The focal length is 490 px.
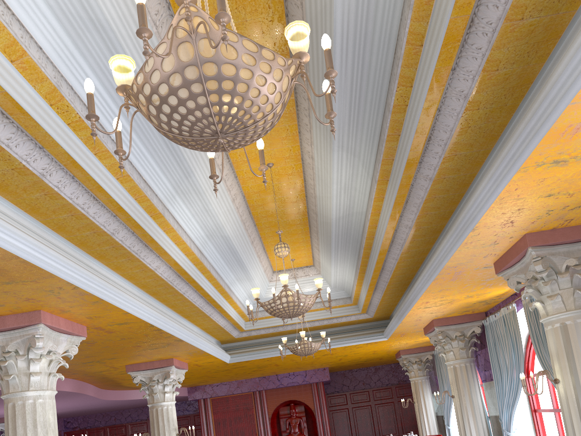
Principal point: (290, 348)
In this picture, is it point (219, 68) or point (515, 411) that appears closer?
point (219, 68)

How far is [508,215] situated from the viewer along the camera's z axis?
15.1 feet

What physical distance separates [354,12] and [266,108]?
6.84ft

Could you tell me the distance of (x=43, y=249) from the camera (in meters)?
4.22

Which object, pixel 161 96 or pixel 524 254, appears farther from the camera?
pixel 524 254

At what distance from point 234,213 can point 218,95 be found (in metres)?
5.26

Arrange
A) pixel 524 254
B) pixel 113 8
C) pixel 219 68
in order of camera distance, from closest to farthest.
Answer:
pixel 219 68
pixel 113 8
pixel 524 254

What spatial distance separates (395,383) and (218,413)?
22.5 ft

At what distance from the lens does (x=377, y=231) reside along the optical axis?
6.89 metres

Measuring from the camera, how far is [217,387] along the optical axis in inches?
668

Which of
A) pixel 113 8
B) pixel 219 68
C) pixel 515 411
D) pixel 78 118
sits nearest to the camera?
pixel 219 68

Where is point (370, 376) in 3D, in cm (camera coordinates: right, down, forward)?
(310, 109, 1887)

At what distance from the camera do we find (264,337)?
12.5 m

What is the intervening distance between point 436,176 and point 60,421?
1862 centimetres

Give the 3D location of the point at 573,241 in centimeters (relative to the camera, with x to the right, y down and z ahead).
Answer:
(306, -116, 524)

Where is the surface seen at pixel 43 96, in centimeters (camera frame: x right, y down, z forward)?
(-174, -177, 342)

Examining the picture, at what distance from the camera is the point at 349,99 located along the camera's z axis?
4.49 metres

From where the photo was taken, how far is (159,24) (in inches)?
150

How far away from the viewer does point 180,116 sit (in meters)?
2.01

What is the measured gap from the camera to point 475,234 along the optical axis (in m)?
5.04

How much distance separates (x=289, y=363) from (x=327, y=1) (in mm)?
10922

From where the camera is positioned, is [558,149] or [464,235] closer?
[558,149]

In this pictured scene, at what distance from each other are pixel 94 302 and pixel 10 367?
129 cm
